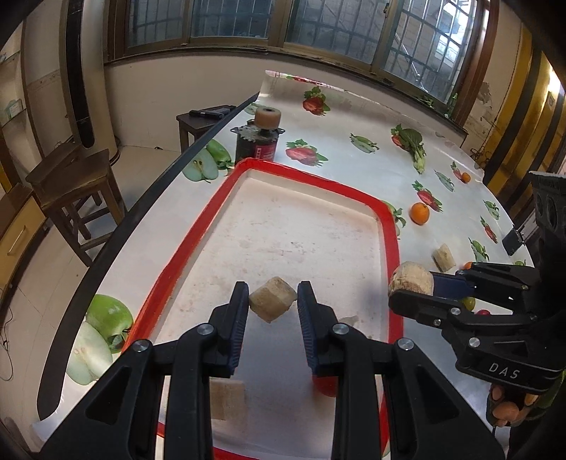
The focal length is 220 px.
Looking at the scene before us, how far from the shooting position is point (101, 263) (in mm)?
169

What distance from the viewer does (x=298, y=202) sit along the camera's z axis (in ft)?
0.90

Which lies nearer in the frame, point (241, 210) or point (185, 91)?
point (241, 210)

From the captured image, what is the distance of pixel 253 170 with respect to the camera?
0.28 metres

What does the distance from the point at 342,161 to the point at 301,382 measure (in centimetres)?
35.5

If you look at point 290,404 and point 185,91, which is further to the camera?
point 185,91

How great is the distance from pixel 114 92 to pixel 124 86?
14.3 centimetres

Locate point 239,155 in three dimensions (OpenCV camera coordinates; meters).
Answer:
(-0.045, -0.107, 0.288)

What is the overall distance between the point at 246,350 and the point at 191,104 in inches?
64.00

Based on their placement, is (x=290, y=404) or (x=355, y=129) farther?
(x=355, y=129)

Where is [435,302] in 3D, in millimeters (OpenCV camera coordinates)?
(100, 43, 100)

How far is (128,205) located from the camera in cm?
120.2

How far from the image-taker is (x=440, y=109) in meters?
0.95

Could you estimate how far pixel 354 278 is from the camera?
0.706 feet

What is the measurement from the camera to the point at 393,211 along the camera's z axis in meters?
0.31

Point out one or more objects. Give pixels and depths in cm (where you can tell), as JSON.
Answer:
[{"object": "tan sugarcane chunk", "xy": [272, 299]}, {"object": "red-rimmed white tray", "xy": [311, 177], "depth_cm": 27.1}]

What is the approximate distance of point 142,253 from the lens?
178 millimetres

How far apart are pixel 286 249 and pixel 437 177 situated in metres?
0.51
